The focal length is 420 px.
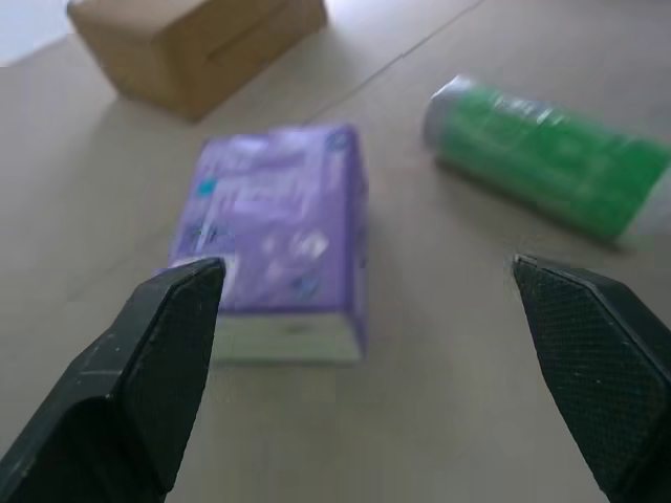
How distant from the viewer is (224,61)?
369 millimetres

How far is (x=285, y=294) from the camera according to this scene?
0.171 metres

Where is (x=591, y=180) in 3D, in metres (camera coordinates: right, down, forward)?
(0.133, -0.038, 0.215)

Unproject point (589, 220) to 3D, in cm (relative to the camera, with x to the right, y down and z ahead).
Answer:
(13.6, -1.7, 22.1)

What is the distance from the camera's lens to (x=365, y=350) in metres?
0.213

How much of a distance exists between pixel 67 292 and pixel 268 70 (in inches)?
10.70

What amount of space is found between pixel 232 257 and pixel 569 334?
0.141 metres

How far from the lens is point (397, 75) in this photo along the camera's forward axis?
14.54 inches

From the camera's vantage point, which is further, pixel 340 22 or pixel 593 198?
pixel 340 22

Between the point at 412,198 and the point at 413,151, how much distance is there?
1.90 inches

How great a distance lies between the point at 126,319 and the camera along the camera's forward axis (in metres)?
0.067

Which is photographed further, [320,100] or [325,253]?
[320,100]

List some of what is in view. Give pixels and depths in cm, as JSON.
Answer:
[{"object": "pack", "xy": [278, 236], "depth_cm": 18.8}]

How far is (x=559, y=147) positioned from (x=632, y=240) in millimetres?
68

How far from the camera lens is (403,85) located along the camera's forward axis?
0.359 meters

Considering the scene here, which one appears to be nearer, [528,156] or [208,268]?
[208,268]

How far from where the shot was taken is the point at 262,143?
0.233 metres

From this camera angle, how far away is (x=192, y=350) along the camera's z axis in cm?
7.7
